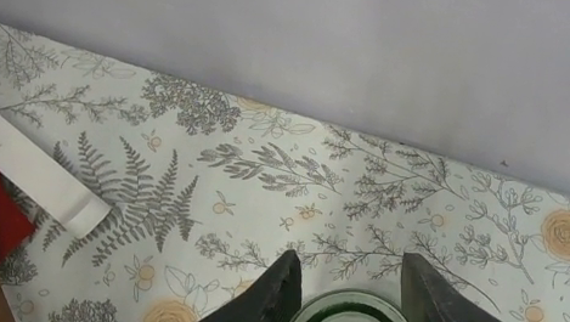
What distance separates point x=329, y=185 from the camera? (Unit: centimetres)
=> ~39.2 centimetres
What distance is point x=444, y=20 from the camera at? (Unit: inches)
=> ~10.8 inches
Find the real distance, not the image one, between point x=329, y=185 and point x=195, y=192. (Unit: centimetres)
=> ~9.9 centimetres
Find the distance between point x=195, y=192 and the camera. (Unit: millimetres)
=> ~398 millimetres
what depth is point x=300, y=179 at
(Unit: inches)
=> ~15.6 inches
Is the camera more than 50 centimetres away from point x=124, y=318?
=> no
